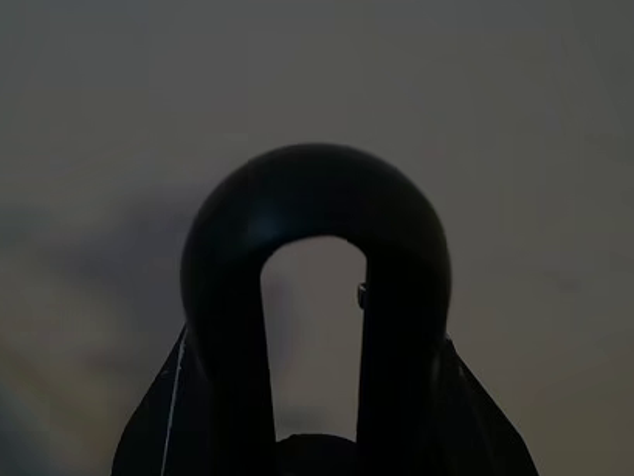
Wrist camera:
### So how far away from us is the surface at (462,416) in this picture?
Options: 46 mm | 27 mm | 79 mm
79 mm

### Which is farther from the spot the photo was taken from, the surface at (44,205) or the surface at (278,230)?
Options: the surface at (278,230) | the surface at (44,205)
the surface at (44,205)

### Checking: how far is the surface at (555,296) from my camera right now?
Options: 134 mm | 418 mm | 75 mm | 236 mm
236 mm

